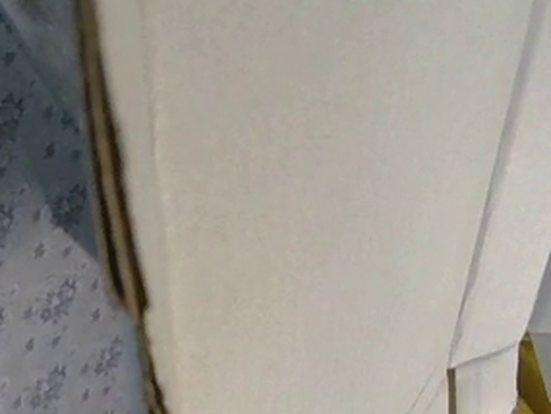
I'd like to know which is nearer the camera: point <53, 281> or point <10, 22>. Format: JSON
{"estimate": "point <10, 22>"}

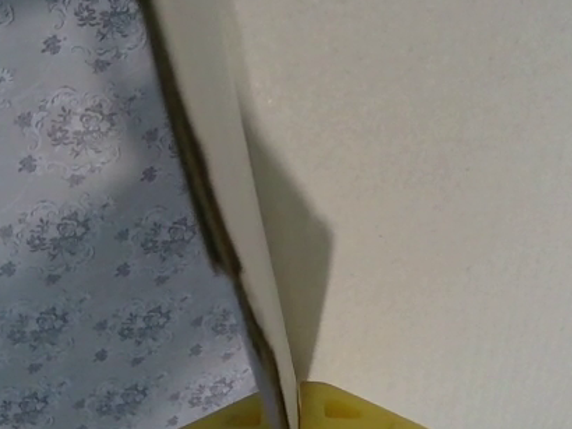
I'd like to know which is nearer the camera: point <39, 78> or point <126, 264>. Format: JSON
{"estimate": "point <39, 78>"}

